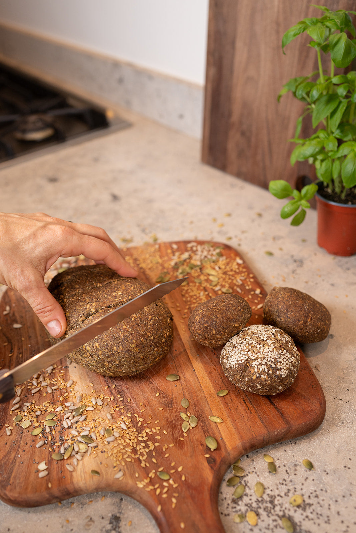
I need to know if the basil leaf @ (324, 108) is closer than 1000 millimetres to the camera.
yes
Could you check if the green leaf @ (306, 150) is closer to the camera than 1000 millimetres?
yes
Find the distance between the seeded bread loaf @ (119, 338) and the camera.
607 millimetres
